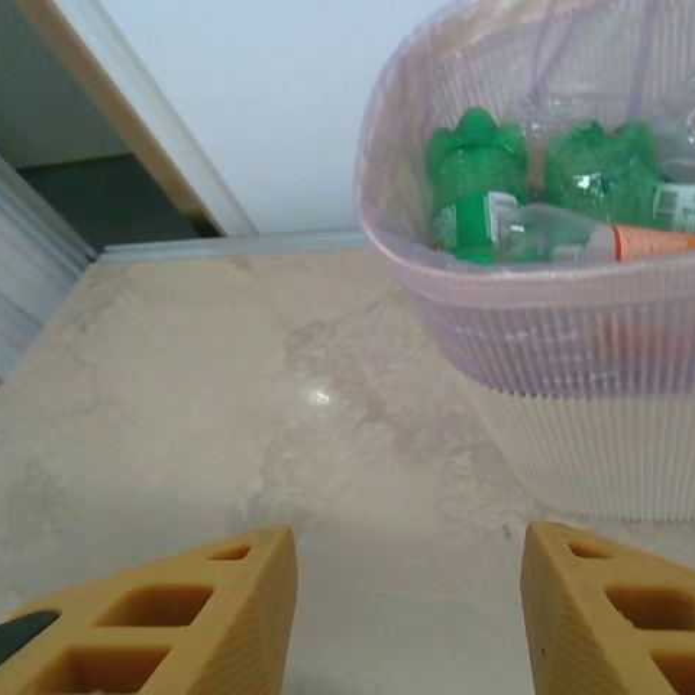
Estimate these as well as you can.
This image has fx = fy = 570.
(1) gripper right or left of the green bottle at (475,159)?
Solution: Left.
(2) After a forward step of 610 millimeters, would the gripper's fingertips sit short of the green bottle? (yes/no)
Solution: No.
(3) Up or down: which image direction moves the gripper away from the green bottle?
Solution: Down.
